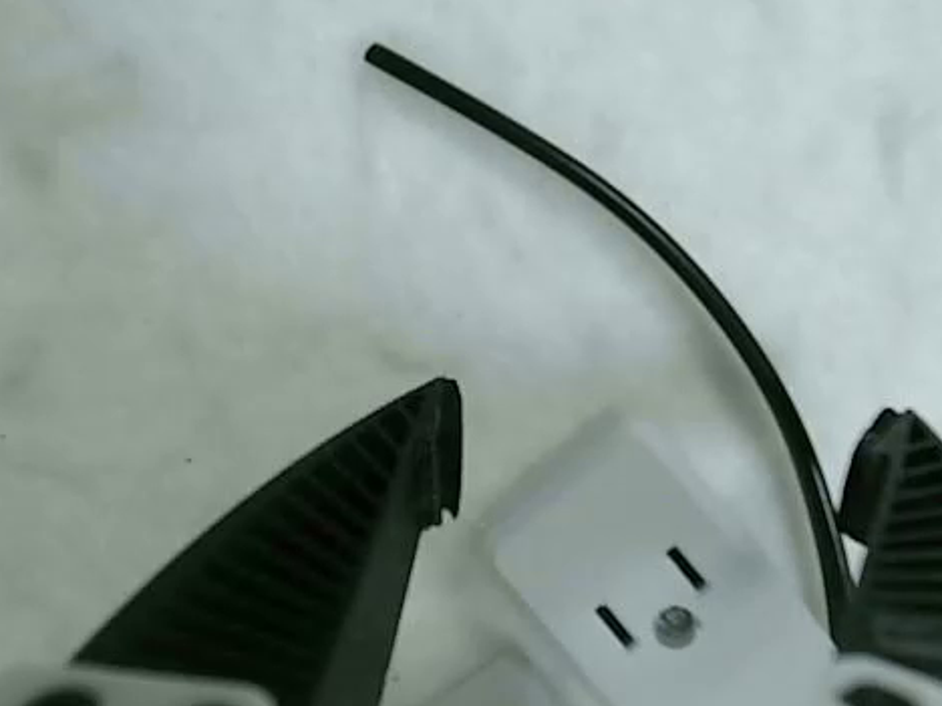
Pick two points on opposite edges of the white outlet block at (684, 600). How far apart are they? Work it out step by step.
True span ≈ 3.0 cm
Edges: (588, 682), (752, 543)
Span in pixels = sqrt((752 - 588)^2 + (682 - 543)^2) = 215 px
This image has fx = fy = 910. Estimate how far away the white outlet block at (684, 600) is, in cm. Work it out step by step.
Distance = focal length * true span / span in pixels = 910 * 3.0 / 215 = 12.7 cm
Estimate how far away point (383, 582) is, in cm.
9.9
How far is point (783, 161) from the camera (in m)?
0.140
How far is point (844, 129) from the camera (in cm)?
13.9
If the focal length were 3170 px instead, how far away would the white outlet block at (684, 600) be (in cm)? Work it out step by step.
Distance = focal length * true span / span in pixels = 3170 * 3.0 / 215 = 44.2 cm
